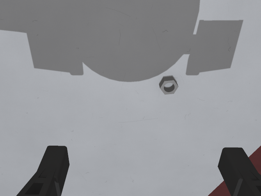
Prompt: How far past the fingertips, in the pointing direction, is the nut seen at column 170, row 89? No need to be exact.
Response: It's 82 mm.

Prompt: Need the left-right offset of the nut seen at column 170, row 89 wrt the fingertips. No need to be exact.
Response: 28 mm to the right to line up with the nut seen at column 170, row 89.

